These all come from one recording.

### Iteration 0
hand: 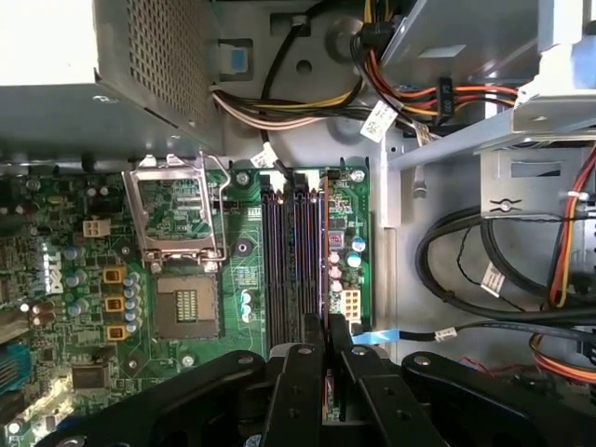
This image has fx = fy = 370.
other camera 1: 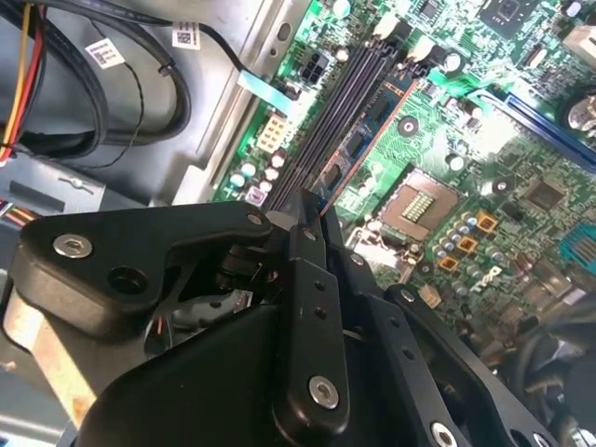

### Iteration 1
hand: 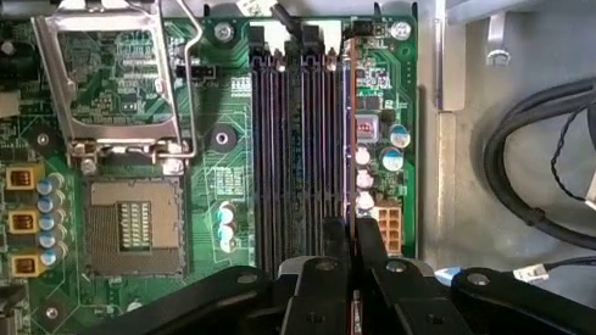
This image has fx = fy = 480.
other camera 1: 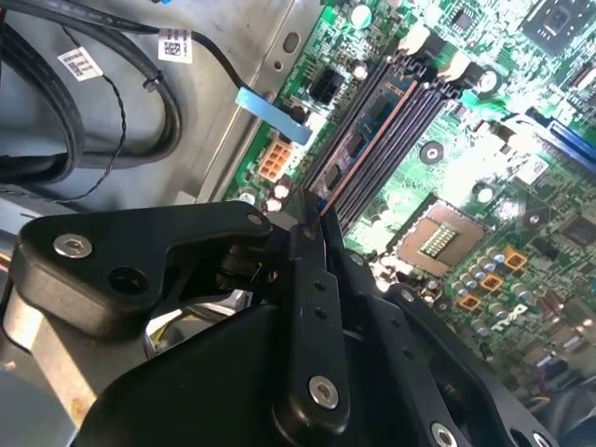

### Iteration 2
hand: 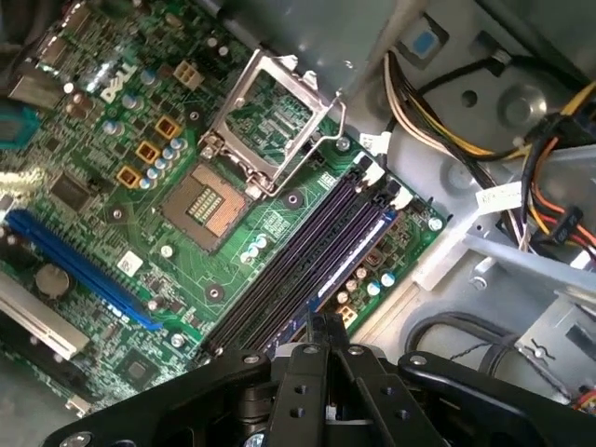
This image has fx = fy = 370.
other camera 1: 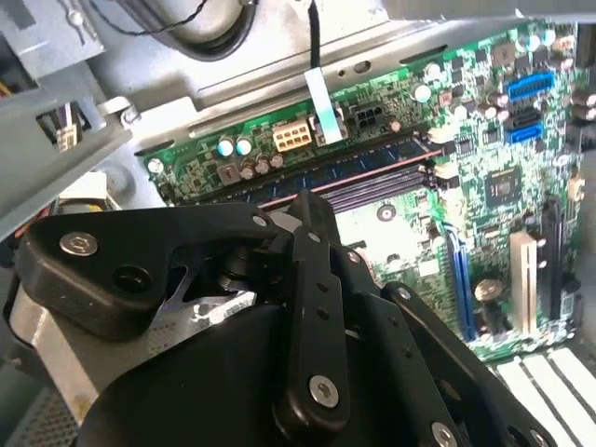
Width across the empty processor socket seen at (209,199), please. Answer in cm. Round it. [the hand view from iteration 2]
4
